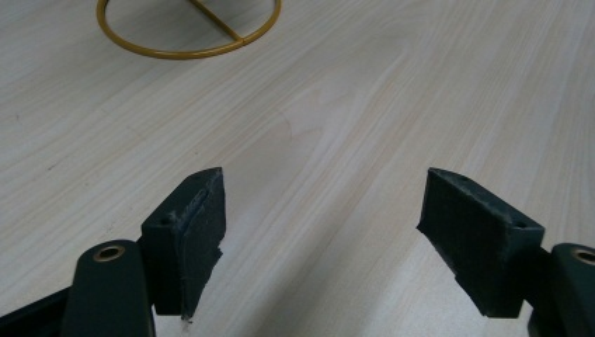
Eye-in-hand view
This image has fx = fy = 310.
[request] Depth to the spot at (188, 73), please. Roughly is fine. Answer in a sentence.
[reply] The range from the camera to the spot at (188, 73) is 23 cm.
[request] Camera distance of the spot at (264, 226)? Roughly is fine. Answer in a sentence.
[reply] Seen from the camera, the spot at (264, 226) lies at a depth of 17 cm.
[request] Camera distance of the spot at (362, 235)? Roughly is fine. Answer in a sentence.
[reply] In this image, the depth of the spot at (362, 235) is roughly 17 cm.
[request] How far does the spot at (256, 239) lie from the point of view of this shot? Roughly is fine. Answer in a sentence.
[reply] Along the camera's viewing axis, the spot at (256, 239) is 17 cm out.
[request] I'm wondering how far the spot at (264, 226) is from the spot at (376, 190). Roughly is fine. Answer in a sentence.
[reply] The 3D distance between the spot at (376, 190) and the spot at (264, 226) comes to 7 cm.
